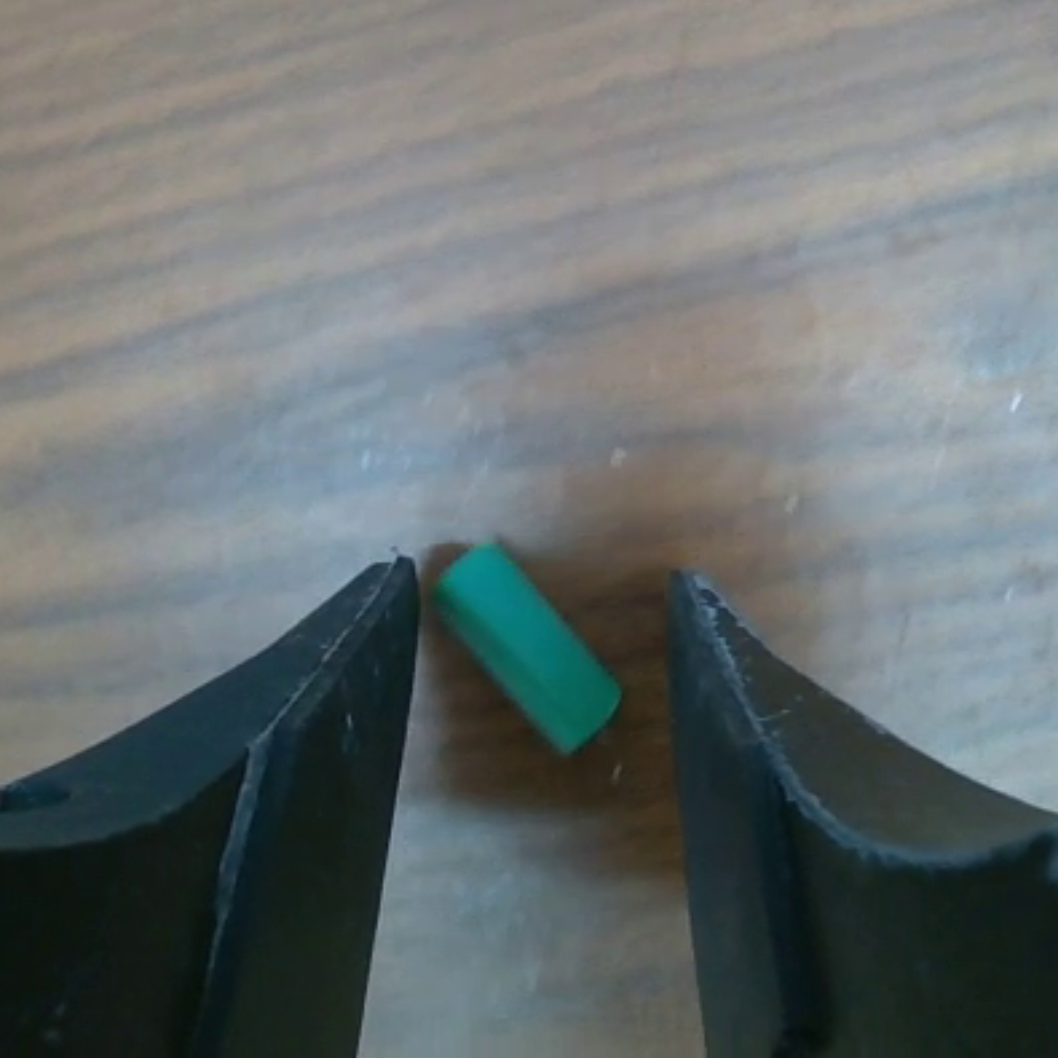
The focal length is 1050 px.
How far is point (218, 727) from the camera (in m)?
0.088
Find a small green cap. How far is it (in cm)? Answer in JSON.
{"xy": [491, 603], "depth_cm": 14.6}
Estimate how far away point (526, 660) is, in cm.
14.5
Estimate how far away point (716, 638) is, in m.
0.112
